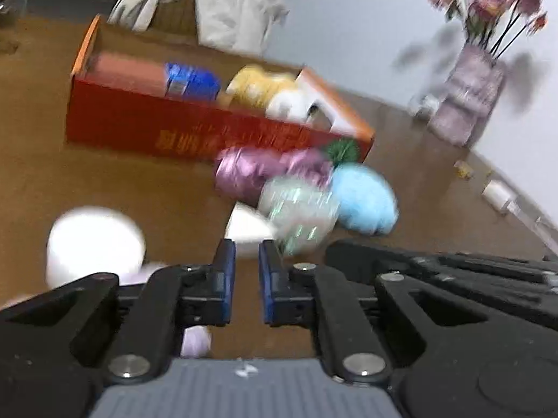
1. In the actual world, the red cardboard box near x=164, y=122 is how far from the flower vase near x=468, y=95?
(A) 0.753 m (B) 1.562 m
A
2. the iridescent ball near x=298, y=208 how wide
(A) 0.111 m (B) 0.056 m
B
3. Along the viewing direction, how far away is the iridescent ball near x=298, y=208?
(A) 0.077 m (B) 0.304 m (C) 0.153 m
B
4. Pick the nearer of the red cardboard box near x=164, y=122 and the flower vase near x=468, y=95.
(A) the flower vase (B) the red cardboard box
B
